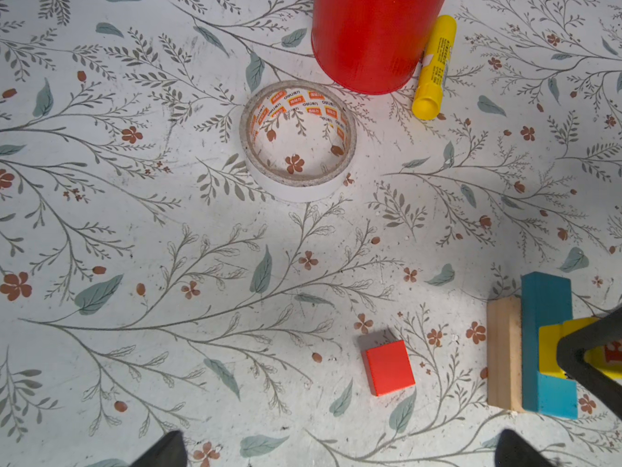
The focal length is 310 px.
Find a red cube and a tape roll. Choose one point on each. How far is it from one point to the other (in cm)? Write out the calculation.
Red cube: at (390, 375), depth ≈ 22.0 cm
Tape roll: at (297, 125), depth ≈ 27.4 cm
Difference in the image plane ≈ 20.1 cm
Depth difference = 27.4 - 22.0 = 5.4 cm
Total distance = sqrt(difference in the image plane^2 + depth difference^2) = sqrt(20.1^2 + 5.4^2) = 20.8 cm
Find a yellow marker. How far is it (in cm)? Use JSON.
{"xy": [437, 55], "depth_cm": 28.6}
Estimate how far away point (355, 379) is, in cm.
23.0
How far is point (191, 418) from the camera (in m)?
0.21
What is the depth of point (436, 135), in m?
0.29
